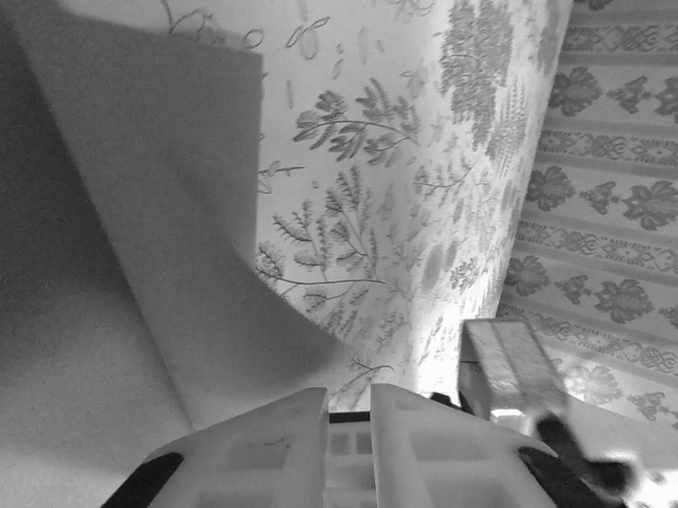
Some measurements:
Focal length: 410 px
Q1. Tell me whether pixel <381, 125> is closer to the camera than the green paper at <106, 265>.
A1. No.

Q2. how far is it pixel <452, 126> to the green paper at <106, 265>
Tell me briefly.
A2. They're about 23.7 cm apart.

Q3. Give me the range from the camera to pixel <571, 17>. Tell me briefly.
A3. It's roughly 58.1 cm from the lens.

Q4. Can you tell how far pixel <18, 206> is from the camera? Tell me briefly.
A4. 7.3 cm.

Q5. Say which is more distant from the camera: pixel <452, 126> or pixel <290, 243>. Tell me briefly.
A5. Pixel <452, 126>, it's more distant.

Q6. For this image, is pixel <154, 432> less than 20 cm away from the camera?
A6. Yes.

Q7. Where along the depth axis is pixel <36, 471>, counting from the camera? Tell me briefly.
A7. Estimated at 9.0 cm.

